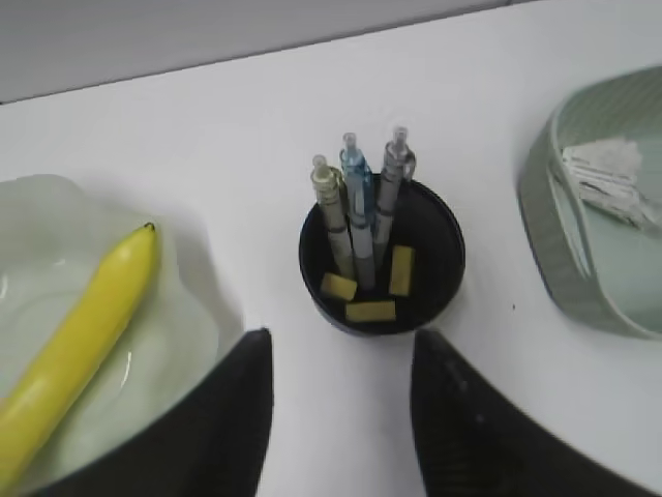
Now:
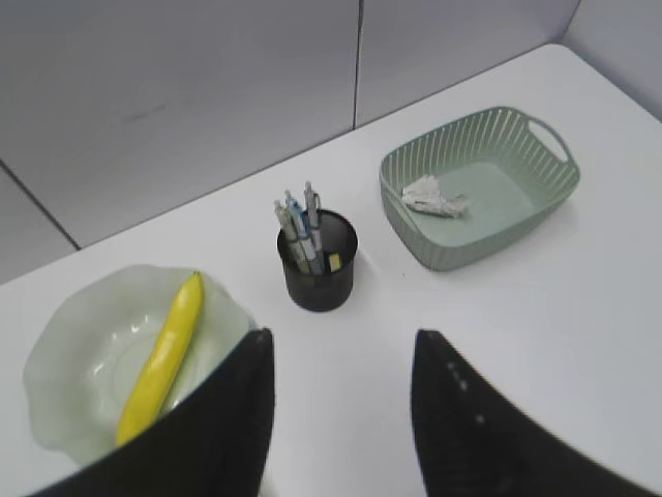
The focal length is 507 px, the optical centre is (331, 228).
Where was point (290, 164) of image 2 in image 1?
[373, 39]
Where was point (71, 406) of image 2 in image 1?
out of view
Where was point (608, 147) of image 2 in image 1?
out of view
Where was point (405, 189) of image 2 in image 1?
[569, 152]
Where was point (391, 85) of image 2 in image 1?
out of view
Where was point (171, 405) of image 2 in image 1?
[69, 429]
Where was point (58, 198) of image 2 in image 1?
out of view
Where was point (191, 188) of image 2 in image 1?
[190, 44]
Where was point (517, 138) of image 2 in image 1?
out of view
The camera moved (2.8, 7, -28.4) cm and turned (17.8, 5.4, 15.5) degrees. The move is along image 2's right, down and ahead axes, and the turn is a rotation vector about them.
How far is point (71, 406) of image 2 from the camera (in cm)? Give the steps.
Same point in image 1: out of view, so can't triangulate
Estimated depth ~ 50.6 cm
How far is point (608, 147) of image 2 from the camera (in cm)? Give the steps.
Same point in image 1: out of view, so can't triangulate
Estimated depth ~ 69.6 cm
